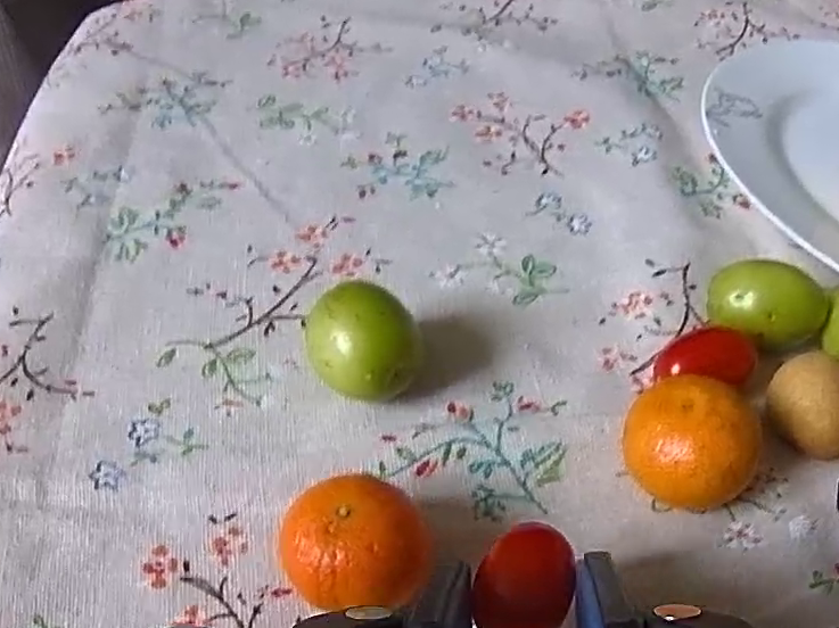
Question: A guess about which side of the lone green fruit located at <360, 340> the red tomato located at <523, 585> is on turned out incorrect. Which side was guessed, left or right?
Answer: left

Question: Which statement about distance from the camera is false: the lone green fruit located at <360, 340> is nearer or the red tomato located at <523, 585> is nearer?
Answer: the lone green fruit is nearer

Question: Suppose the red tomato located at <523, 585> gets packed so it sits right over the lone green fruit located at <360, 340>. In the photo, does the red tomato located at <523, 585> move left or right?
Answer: left

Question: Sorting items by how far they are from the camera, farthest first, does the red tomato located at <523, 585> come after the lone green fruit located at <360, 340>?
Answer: yes

